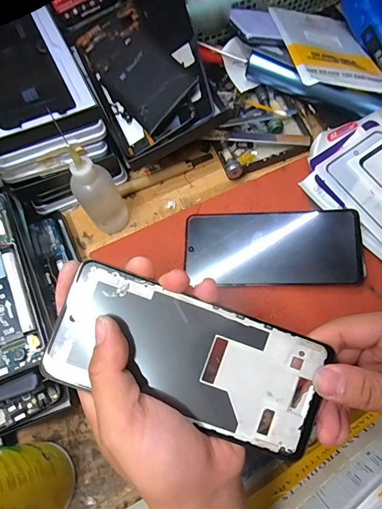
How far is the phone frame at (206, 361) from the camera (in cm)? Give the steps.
Edge pixels: (59, 314), (317, 410)
True size ≈ 16.8 cm
Apparent size = √((317 - 59)² + (410 - 314)²) = 275 px
Focal length ≈ 360 px
Distance = focal length × true size / apparent size = 360 × 16.8 / 275 = 22.0 cm
